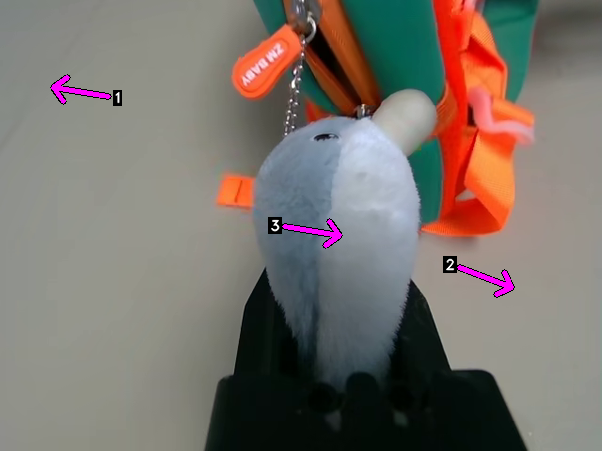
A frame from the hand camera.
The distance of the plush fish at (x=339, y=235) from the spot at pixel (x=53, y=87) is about 38.8 cm.
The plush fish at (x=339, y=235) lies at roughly 7.4 cm from the camera.
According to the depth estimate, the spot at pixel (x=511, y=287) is 21.0 cm from the camera.
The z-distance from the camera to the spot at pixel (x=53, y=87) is 34.7 cm.
